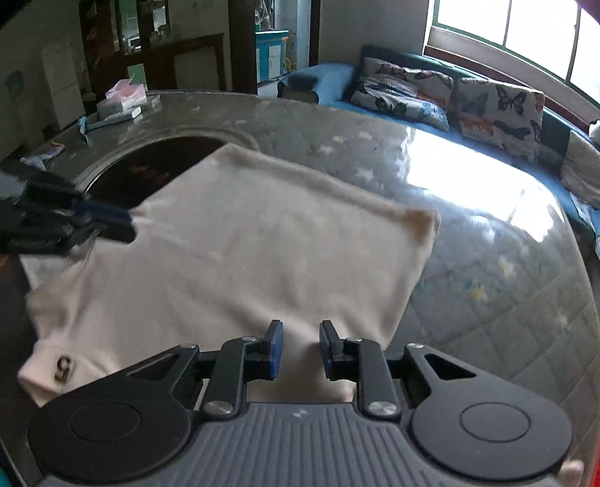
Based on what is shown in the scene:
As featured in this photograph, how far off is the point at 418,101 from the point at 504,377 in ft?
5.384

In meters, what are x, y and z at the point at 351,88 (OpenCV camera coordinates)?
(0.325, -1.101, 1.502)

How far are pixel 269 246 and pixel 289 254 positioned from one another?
0.062 feet

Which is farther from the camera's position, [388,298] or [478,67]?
[478,67]

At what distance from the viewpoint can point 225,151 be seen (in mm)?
340

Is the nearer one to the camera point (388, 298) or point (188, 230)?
point (388, 298)

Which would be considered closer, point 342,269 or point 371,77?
point 342,269

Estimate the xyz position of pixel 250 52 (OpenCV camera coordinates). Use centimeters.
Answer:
(-47.4, -195.7, 203.0)

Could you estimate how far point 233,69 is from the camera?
2.099 meters

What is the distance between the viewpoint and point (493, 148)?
1.261 m

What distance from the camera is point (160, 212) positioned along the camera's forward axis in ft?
0.864

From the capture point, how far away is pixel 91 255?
225 mm

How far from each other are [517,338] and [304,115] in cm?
46.3

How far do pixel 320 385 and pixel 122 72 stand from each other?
4112 millimetres

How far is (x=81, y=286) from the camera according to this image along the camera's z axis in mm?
193

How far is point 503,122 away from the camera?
1203mm

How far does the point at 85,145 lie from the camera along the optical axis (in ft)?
1.370

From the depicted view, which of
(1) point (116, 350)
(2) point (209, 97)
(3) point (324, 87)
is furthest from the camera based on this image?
(3) point (324, 87)

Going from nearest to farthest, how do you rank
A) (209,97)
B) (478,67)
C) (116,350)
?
1. (116,350)
2. (209,97)
3. (478,67)

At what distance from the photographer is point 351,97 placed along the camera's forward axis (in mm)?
1445

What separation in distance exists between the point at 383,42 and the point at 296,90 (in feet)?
3.070

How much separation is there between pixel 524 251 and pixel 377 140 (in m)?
0.269

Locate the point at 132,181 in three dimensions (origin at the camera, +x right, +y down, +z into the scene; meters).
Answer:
(-0.229, -0.108, 0.318)
